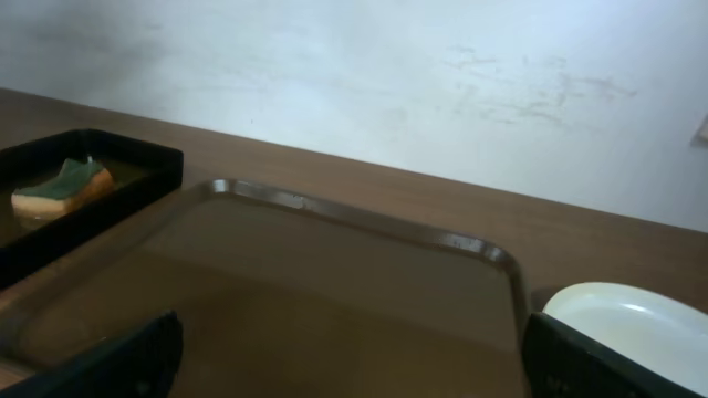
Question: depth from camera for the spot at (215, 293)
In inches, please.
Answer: 13.0 in

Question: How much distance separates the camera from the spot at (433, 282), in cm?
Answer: 37.7 cm

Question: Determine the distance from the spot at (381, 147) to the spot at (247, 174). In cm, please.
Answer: 22.8 cm

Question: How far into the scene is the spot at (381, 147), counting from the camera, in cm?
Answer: 62.0 cm

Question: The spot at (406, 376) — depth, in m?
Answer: 0.278 m

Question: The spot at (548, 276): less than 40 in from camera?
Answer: yep

